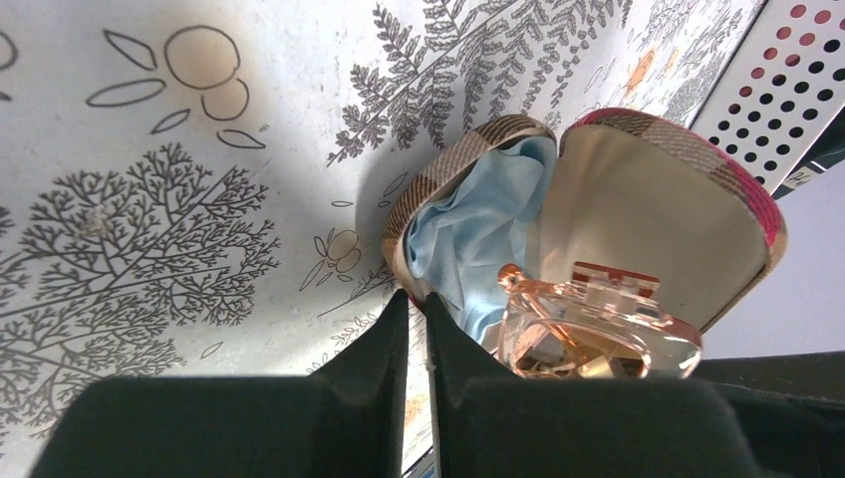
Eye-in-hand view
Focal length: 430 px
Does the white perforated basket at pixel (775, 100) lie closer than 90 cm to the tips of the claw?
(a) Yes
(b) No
a
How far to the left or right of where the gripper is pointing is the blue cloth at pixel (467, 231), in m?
0.015 m right
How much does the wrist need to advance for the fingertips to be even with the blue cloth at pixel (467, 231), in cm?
0.5 cm
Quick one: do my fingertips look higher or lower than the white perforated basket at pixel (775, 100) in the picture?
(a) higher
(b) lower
b
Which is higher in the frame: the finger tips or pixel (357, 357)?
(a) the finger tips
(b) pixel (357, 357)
a
